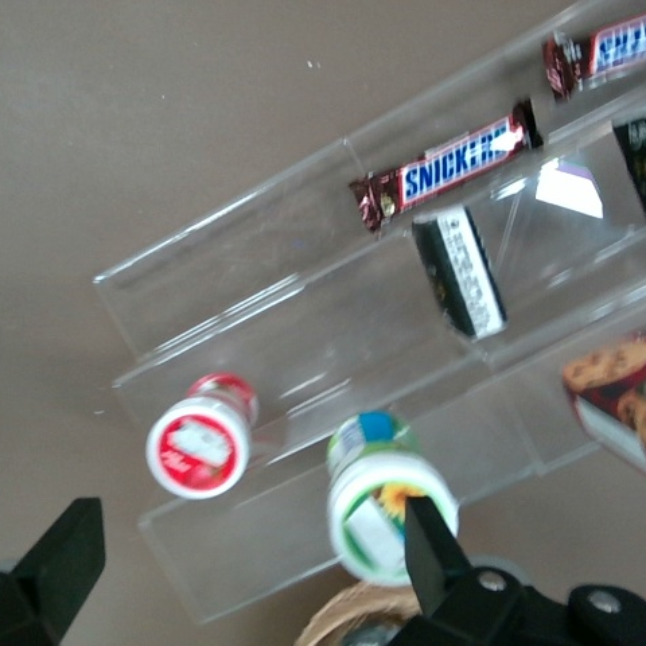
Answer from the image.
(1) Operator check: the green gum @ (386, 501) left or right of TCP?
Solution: Right.
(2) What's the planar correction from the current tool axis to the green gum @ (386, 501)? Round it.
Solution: Right 0.05 m, down 0.03 m.
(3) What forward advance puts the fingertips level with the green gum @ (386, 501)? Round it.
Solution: 0.06 m.
